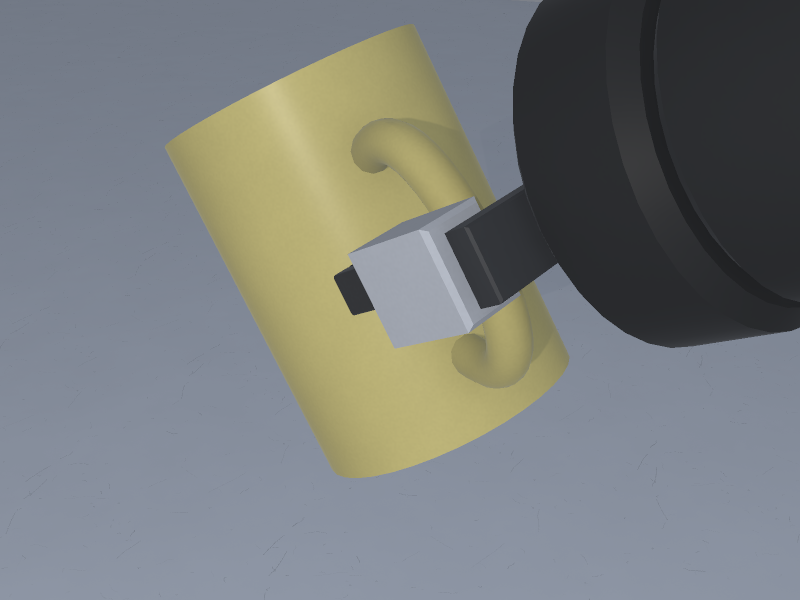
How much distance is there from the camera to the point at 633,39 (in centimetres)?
16.1

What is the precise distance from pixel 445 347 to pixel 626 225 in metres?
0.08

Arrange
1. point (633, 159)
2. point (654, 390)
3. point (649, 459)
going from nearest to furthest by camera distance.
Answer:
point (633, 159) < point (649, 459) < point (654, 390)

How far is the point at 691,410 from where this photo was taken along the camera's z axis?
2.382ft

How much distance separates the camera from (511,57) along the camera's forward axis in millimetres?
1889

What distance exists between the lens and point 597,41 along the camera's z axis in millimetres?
163

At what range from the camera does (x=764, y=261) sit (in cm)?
15.9

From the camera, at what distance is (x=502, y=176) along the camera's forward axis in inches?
48.26

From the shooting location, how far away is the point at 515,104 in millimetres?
176

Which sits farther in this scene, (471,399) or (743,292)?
(471,399)

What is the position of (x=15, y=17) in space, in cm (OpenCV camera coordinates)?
(-85.3, -62.6, 228.8)

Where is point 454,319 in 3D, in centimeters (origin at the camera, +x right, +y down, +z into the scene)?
(0.9, 0.3, 17.7)

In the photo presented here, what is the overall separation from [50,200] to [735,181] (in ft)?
3.56

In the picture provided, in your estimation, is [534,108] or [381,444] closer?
[534,108]

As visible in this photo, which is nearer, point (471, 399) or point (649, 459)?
point (471, 399)

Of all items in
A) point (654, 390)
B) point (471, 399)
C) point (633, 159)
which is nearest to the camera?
point (633, 159)

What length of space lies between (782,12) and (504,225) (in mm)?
56

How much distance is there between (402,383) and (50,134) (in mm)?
1268

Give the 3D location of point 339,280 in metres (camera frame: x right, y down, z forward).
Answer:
(-0.013, -0.004, 0.213)

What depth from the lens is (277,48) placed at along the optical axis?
6.438 ft

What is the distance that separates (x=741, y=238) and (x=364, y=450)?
0.394 ft

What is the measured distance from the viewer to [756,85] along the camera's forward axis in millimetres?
144

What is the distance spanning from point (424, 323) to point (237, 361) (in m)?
0.62
